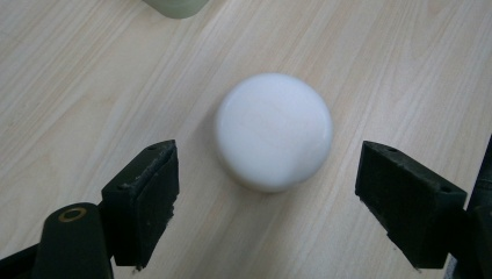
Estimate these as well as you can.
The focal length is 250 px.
Does the white puck stretch wider than 2.8 cm? Answer yes or no.
Answer:
Yes
How far off is the white puck from whoever took this picture, in centimetres?
Answer:
13.0 cm
